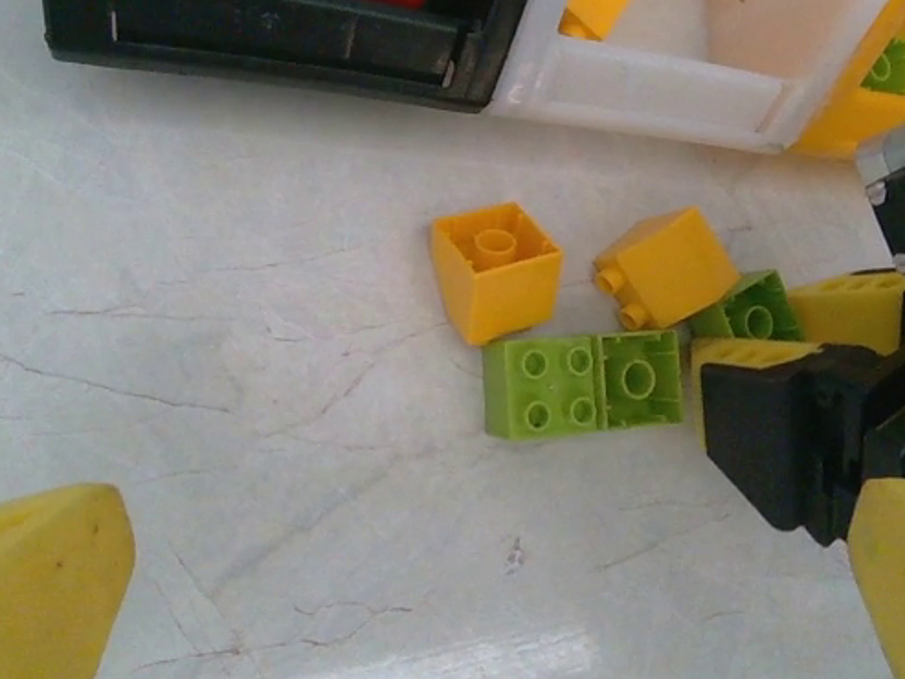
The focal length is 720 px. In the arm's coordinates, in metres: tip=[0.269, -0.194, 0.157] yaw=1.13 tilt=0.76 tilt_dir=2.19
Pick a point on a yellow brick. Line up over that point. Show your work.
Yellow brick: at (667, 268)
Where the gripper would land: (293, 444)
Error right in the picture: about 0.117 m
Error up in the picture: about 0.056 m
Picture right, in the arm's axes = (cos(yaw), sin(yaw)) = (cos(1.13), sin(1.13)) = (0.427, 0.904)
Picture up, in the arm's axes = (-sin(yaw), cos(yaw)) = (-0.904, 0.427)
Move = error right * picture right + error up * picture up = 0.117 * (0.427, 0.904) + 0.056 * (-0.904, 0.427) = (-0.001, 0.130) m
Target = tip + move = (0.269, -0.194) + (-0.001, 0.130) = (0.268, -0.064) m
Distance to move = sqrt((-0.001)^2 + 0.130^2) = 0.130 m
Lined up before moving (within 0.02 m)? 0.130 >= 0.02, so no
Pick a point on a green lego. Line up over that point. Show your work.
Green lego: at (540, 378)
Where the gripper would land: (293, 444)
Error right in the picture: about 0.072 m
Error up in the picture: about 0.019 m
Picture right, in the arm's axes = (cos(yaw), sin(yaw)) = (cos(1.13), sin(1.13)) = (0.427, 0.904)
Picture up, in the arm's axes = (-sin(yaw), cos(yaw)) = (-0.904, 0.427)
Move = error right * picture right + error up * picture up = 0.072 * (0.427, 0.904) + 0.019 * (-0.904, 0.427) = (0.014, 0.073) m
Target = tip + move = (0.269, -0.194) + (0.014, 0.073) = (0.283, -0.121) m
Distance to move = sqrt(0.014^2 + 0.073^2) = 0.074 m
Lined up before moving (within 0.02 m)? 0.074 >= 0.02, so no
